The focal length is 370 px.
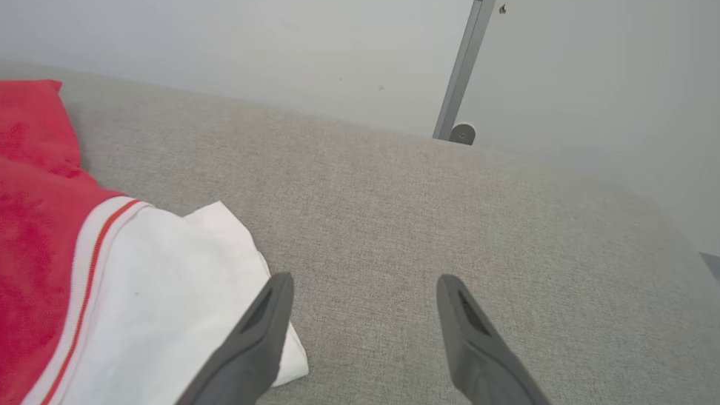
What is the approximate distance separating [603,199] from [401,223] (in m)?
0.227

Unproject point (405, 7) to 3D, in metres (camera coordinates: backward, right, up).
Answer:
(-0.488, 0.060, 0.257)

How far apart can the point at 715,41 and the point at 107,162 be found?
727 mm

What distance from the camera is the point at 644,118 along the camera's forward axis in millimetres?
564

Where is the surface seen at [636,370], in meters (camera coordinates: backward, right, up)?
(-0.217, 0.173, -0.105)

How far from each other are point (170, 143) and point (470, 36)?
1.368ft

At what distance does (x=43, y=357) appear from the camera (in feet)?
0.517

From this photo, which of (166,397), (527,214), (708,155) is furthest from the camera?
(708,155)

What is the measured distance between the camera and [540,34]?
20.04 inches

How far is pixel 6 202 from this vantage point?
0.593 ft

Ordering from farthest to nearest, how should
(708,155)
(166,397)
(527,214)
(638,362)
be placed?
(708,155), (527,214), (638,362), (166,397)

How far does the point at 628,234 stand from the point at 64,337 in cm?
41.2

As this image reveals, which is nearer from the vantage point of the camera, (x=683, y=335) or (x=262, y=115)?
(x=683, y=335)

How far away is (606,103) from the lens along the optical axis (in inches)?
21.98

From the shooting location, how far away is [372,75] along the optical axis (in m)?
0.552

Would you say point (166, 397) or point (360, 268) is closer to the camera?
point (166, 397)

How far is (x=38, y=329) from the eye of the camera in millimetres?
163

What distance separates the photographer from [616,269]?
281 millimetres

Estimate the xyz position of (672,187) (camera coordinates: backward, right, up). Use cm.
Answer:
(-64.2, 56.4, 2.7)

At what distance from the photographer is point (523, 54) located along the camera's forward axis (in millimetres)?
529

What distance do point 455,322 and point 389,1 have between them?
0.496 meters

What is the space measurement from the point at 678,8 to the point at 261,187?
0.574 m

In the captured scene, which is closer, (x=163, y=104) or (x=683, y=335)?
(x=683, y=335)
